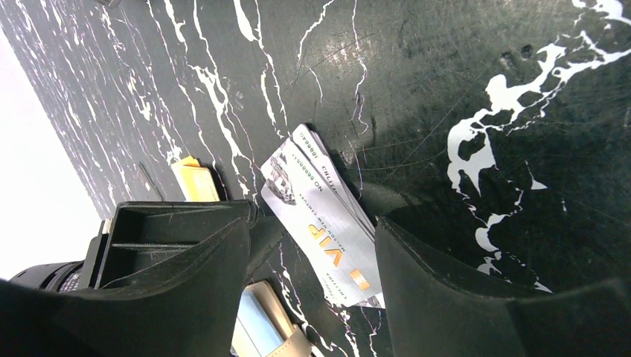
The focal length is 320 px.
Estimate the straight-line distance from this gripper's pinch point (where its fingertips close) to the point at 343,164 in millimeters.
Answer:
31

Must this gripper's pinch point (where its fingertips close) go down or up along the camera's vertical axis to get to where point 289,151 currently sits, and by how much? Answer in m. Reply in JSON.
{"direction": "up", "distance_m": 0.035}

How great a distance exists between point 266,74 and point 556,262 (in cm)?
14.5

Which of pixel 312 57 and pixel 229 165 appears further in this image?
pixel 229 165

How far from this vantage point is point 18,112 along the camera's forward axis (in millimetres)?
662

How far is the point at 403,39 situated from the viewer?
11.0 centimetres

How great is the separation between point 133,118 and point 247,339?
9.96 inches

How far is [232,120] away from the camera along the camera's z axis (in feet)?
0.67

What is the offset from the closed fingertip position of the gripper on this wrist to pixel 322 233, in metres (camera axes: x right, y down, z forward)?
(0.005, 0.009, 0.027)

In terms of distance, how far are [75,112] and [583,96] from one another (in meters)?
0.61

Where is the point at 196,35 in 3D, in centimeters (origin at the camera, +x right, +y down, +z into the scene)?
(-7.2, -8.9, 19.4)

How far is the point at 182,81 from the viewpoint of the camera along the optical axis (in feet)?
0.74

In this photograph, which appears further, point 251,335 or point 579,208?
point 251,335

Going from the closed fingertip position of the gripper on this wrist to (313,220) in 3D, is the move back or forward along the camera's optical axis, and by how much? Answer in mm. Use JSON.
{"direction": "forward", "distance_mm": 28}

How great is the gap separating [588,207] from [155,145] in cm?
32.5

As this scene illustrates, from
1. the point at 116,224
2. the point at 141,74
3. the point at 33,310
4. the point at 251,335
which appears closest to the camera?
the point at 33,310

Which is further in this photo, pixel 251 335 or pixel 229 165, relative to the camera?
pixel 251 335

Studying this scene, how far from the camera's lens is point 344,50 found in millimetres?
128

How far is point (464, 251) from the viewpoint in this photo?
0.13 meters

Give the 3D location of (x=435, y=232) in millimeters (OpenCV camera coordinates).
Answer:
(49, 21, 132)

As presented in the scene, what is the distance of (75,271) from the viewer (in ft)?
0.68

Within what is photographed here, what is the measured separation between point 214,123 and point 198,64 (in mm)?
39

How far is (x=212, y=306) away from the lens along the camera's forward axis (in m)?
0.09

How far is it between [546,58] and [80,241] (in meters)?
0.91

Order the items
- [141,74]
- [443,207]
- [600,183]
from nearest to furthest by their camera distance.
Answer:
[600,183]
[443,207]
[141,74]

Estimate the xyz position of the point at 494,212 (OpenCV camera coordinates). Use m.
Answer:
(0.063, 0.011, 0.112)

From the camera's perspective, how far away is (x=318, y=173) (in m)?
0.16
